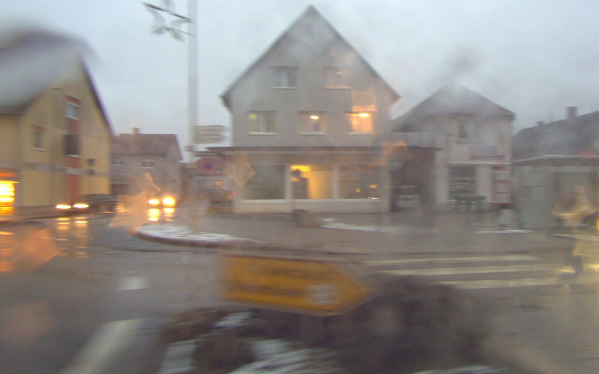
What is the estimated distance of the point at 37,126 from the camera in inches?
1104

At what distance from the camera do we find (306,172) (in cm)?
2562

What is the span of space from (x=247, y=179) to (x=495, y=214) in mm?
16171

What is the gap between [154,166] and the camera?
182 feet

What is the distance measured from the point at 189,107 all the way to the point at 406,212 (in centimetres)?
1891

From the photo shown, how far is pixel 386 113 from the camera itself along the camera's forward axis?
2546 cm

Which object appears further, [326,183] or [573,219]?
[326,183]

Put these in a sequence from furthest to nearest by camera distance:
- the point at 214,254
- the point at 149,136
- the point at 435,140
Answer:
the point at 149,136 → the point at 435,140 → the point at 214,254

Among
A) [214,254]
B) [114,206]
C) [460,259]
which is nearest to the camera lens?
[460,259]

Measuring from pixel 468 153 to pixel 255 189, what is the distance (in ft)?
47.0

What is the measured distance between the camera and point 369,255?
28.2 feet

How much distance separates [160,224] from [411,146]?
54.3ft

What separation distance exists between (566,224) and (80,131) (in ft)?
111

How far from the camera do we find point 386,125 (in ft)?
83.7

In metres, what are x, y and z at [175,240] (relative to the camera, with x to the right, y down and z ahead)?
(-3.25, 1.35, 10.84)

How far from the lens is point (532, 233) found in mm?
11162

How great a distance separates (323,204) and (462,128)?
13.7 m

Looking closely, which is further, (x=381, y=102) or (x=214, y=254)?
(x=381, y=102)

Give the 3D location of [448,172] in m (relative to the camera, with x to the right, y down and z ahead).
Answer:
(9.67, -0.88, 25.78)

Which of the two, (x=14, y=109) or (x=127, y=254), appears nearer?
(x=127, y=254)

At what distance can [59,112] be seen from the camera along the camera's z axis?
30350 millimetres

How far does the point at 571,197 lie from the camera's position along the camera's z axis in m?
13.7

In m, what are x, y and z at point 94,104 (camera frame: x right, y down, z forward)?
(-17.46, -6.78, 35.54)
